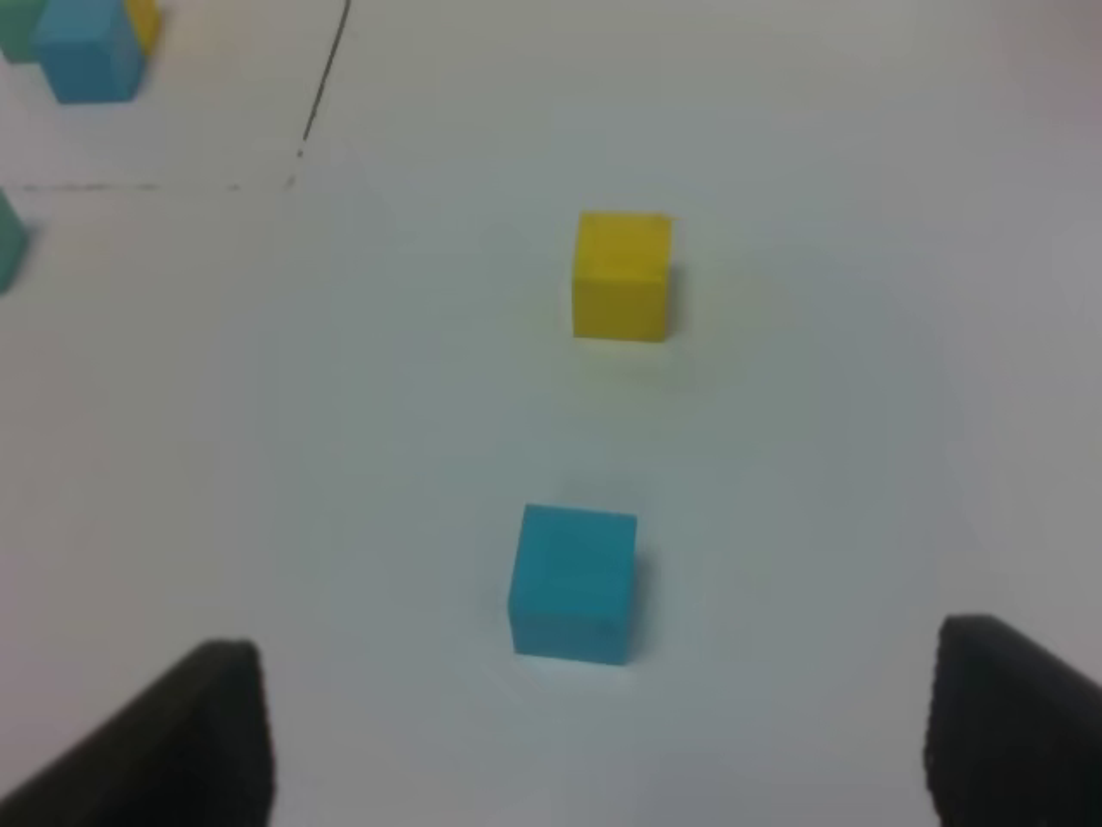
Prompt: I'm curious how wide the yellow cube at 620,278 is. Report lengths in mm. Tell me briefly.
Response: That'd be about 39 millimeters.

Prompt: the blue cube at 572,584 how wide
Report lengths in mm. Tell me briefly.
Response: Somewhere near 40 millimeters.

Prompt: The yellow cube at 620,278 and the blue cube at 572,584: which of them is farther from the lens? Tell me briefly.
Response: Farther: the yellow cube

